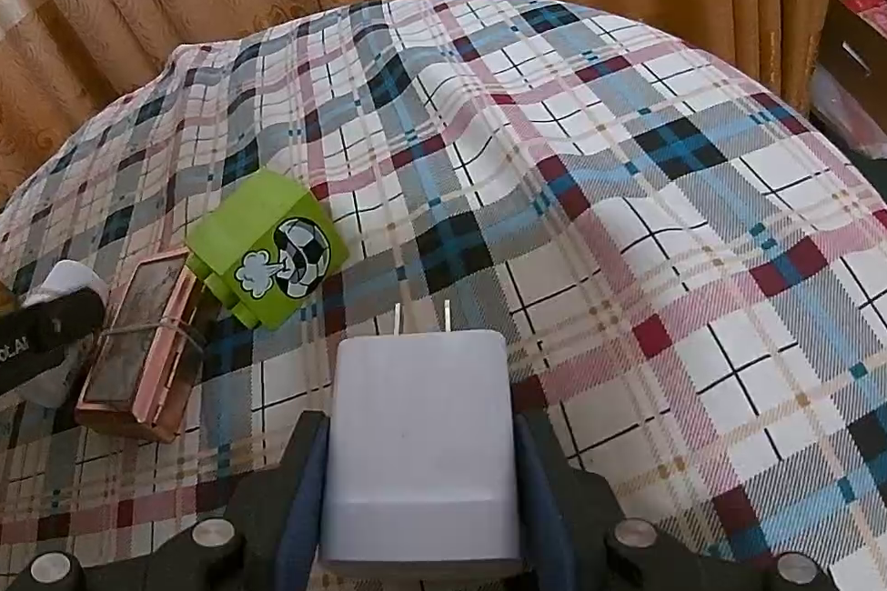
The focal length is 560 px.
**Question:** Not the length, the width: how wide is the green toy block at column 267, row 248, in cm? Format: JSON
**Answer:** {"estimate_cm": 4}

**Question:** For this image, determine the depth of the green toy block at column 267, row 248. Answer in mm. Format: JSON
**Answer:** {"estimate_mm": 163}

